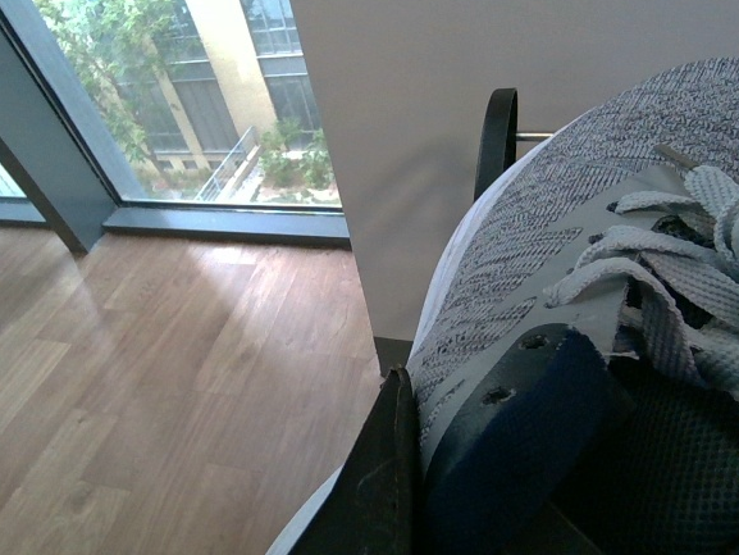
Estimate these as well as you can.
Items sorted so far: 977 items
100 in — is point column 291, row 201 closer than that to the camera? Answer in JSON.
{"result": true}
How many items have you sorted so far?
977 items
Quick one: point column 510, row 199 or point column 109, row 107, which is farther out from the camera? Answer in JSON.
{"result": "point column 109, row 107"}
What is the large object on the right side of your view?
A grey shoe with laces
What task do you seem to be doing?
Handling a shoe
How far is the wooden floor @ column 151, row 385 from where the picture was taken, in inches? Answer in JSON.
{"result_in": 43.0}
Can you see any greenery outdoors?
Yes, trees and plants
Point column 442, row 94 to the wooden floor @ column 151, row 385, how far, in inches? Answer in JSON.
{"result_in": 34.8}
